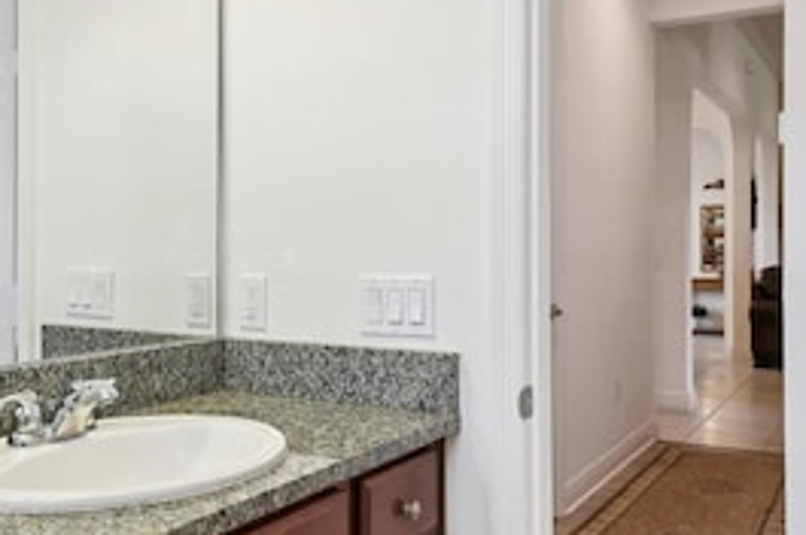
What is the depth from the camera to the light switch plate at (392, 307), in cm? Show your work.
Opposite edges: (358, 306), (435, 306)
Physical span across the view ≈ 14.9 cm
Span in pixels = 435 − 358 = 77 px
Focal length ≈ 840 px
Depth = focal length × physical span / span in pixels = 840 × 14.9 / 77 = 162.5 cm
